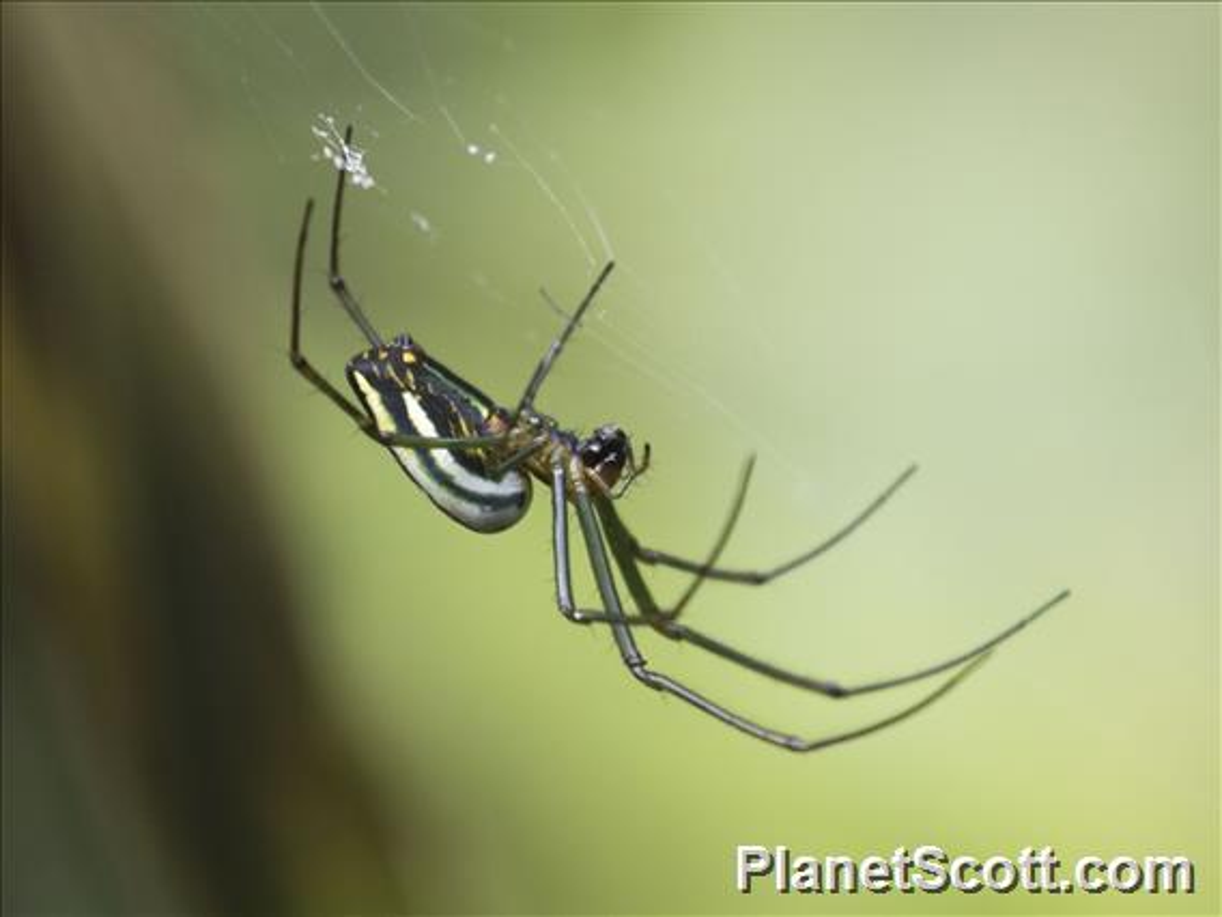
Question: Need depth of the spider at (x=586, y=483) from the camera.
Answer: about 6.5 centimeters

